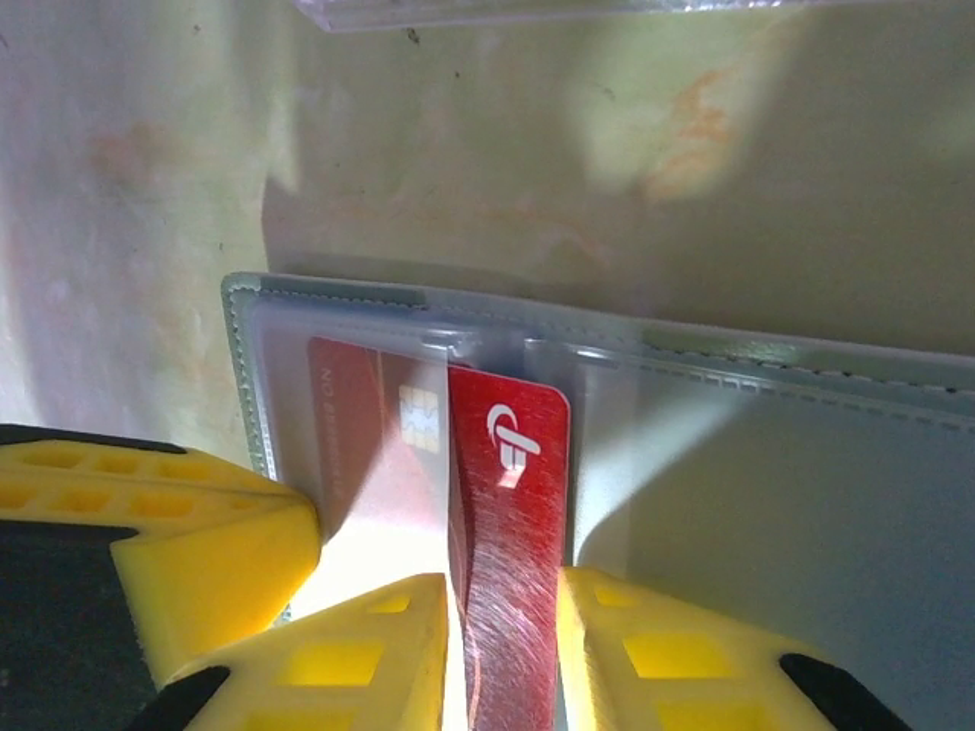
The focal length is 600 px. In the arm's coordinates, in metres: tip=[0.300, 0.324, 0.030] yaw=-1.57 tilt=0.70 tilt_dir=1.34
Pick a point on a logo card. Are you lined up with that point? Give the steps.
Logo card: pixel (511, 488)
Spot straight below the gripper: (523, 581)
Offset right in the picture ≈ -0.002 m
Offset up in the picture ≈ 0.017 m
Picture right, in the arm's axes = (cos(yaw), sin(yaw)) = (cos(-1.57), sin(-1.57)) = (0.001, -1.000)
Picture up, in the arm's axes = (-sin(yaw), cos(yaw)) = (1.000, 0.001)
Move = offset right * picture right + offset up * picture up = -0.002 * (0.001, -1.000) + 0.017 * (1.000, 0.001) = (0.017, 0.002) m
Goal = tip + move = (0.300, 0.324) + (0.017, 0.002) = (0.317, 0.326) m
Length of the move = sqrt(0.017^2 + 0.002^2) = 0.017 m
Lined up (within 0.02 m)? 0.017 < 0.02, so yes
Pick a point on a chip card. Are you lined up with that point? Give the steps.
Chip card: pixel (366, 434)
Spot straight below the gripper: (523, 581)
Offset right in the picture ≈ -0.033 m
Offset up in the picture ≈ 0.019 m
Picture right, in the arm's axes = (cos(yaw), sin(yaw)) = (cos(-1.57), sin(-1.57)) = (0.001, -1.000)
Picture up, in the arm's axes = (-sin(yaw), cos(yaw)) = (1.000, 0.001)
Move = offset right * picture right + offset up * picture up = -0.033 * (0.001, -1.000) + 0.019 * (1.000, 0.001) = (0.019, 0.033) m
Goal = tip + move = (0.300, 0.324) + (0.019, 0.033) = (0.319, 0.357) m
Length of the move = sqrt(0.019^2 + 0.033^2) = 0.038 m
Lined up (within 0.02 m)? 0.038 >= 0.02, so no
